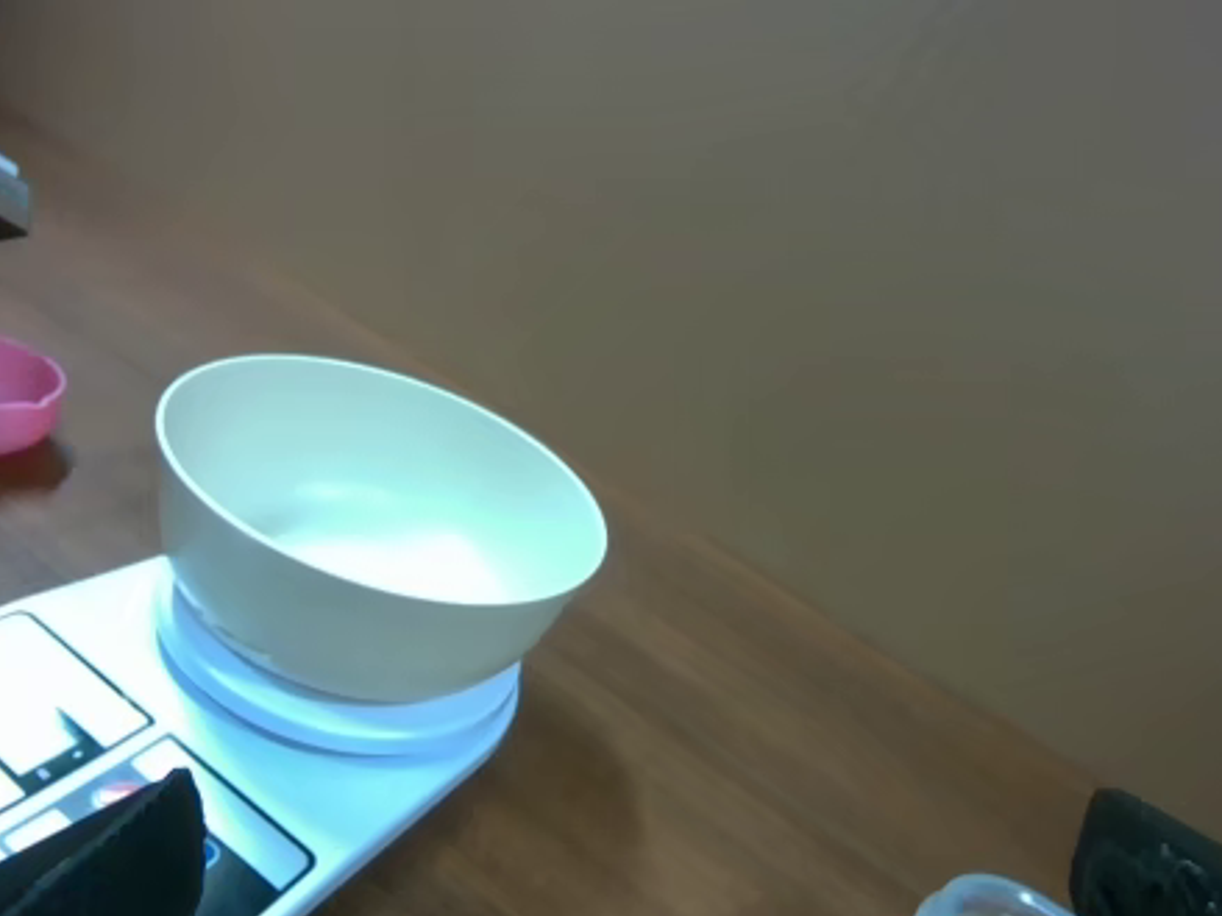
Which is further into the scene, the bowl @ (388, 533) or the scale @ (43, 708)?
(a) the bowl
(b) the scale
Answer:
(a)
How much is the width of the bowl @ (388, 533)?
(a) 236 mm
(b) 131 mm
(c) 73 mm
Answer:
(b)
